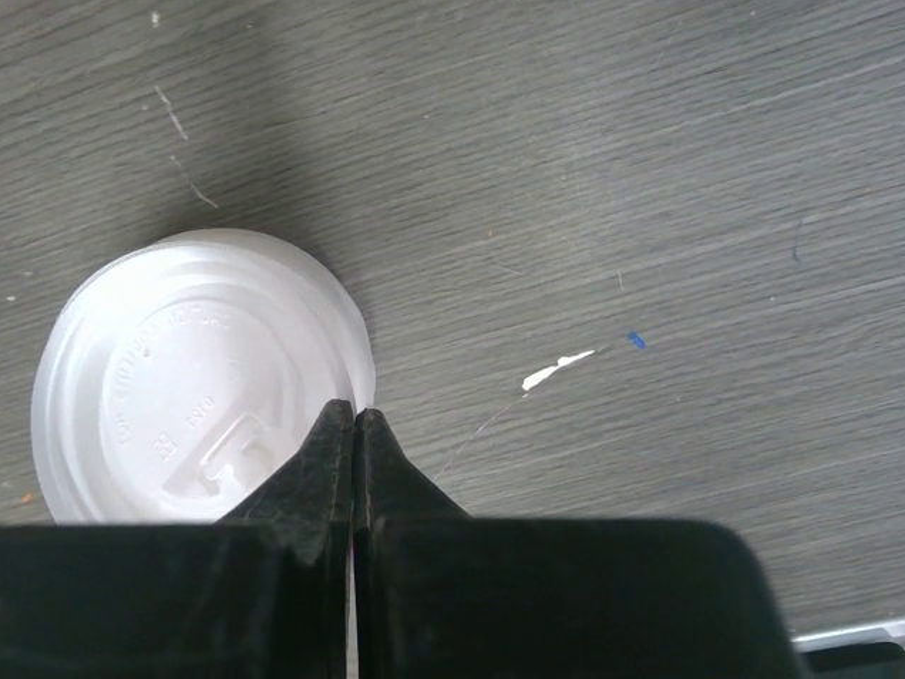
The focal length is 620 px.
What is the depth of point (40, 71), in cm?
17.8
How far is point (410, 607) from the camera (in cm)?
3.2
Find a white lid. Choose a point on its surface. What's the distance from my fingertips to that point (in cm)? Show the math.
Where the fingertips would meet: at (354, 419), depth ≈ 14.9 cm
White lid: at (208, 340), depth ≈ 15.8 cm
Forward = object depth - fingertip depth = 15.8 - 14.9 = 0.9 cm
Right of the fingertips ≈ -3.8 cm
Down from the fingertips ≈ -1.9 cm
Straight-line distance = √(forward² + right² + down²) = √(0.9² + (-3.8)² + (-1.9)²) = 4.3 cm
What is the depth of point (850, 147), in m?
0.18
